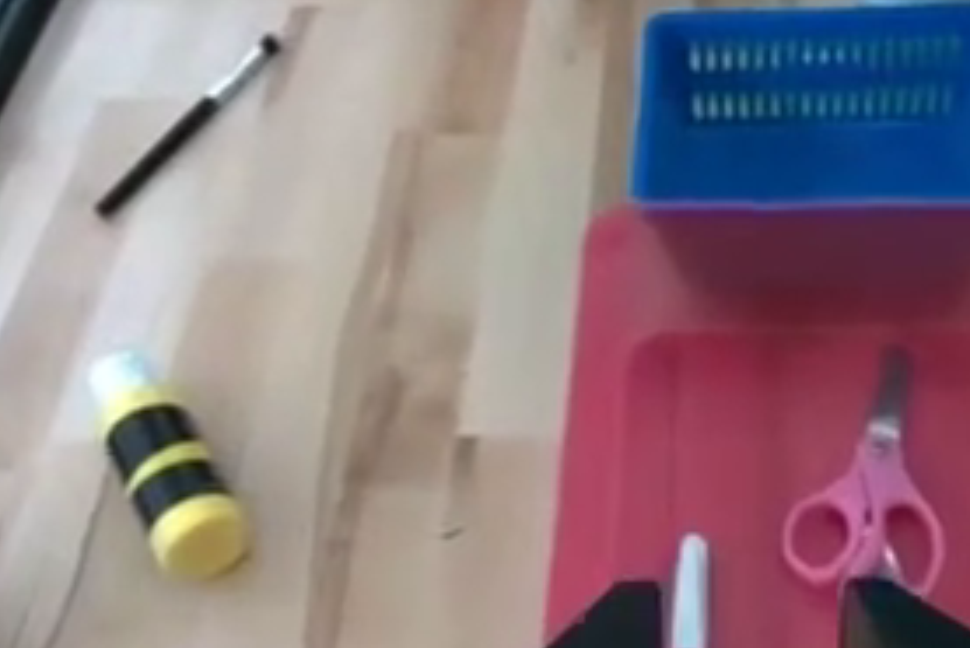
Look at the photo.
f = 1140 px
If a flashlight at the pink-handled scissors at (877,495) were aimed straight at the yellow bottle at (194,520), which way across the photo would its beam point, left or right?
left

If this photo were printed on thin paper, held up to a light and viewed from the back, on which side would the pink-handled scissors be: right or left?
left

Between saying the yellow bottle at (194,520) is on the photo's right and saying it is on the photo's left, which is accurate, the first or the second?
the second

